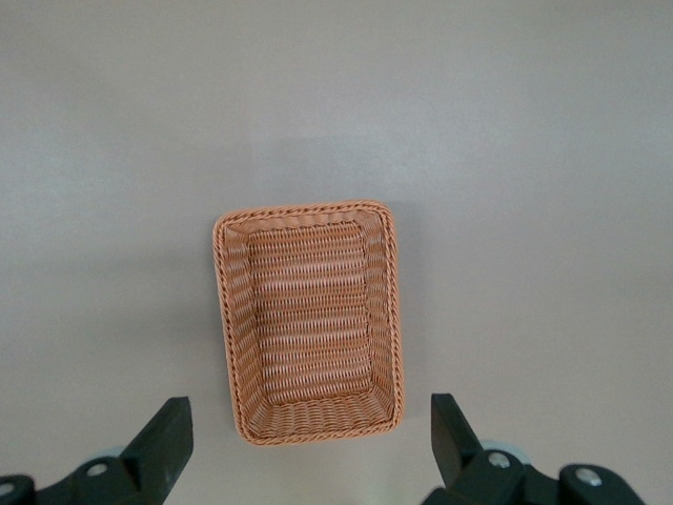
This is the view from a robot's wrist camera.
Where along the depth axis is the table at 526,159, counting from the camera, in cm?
approximately 59.5 cm
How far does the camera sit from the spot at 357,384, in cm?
approximately 62.9 cm
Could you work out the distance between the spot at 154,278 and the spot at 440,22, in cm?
approximately 54.7 cm
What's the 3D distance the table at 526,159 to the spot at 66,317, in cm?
approximately 71.7 cm
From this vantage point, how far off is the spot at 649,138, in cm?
approximately 59.7 cm
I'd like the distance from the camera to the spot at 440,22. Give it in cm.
approximately 56.2 cm
